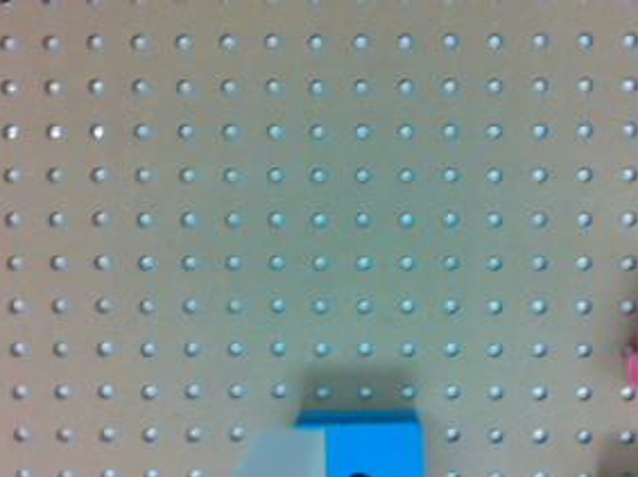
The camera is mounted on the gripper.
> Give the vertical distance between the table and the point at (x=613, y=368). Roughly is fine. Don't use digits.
zero inches
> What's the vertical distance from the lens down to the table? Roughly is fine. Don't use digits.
sixteen inches
